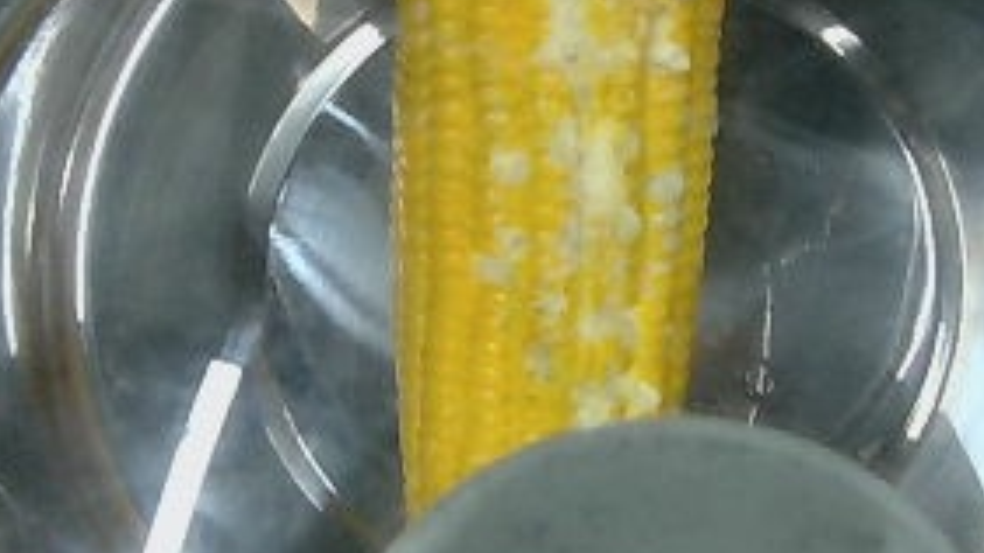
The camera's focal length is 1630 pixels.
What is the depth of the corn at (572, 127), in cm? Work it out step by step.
Actual span ≈ 4.7 cm
Edge pixels: (397, 127), (712, 127)
Apparent span = 712 − 397 = 315 px
Depth = focal length × actual span ÷ apparent span = 1630 × 4.7 ÷ 315 = 24.3 cm
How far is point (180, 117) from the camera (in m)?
0.283
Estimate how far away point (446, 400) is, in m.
0.250
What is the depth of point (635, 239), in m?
0.241
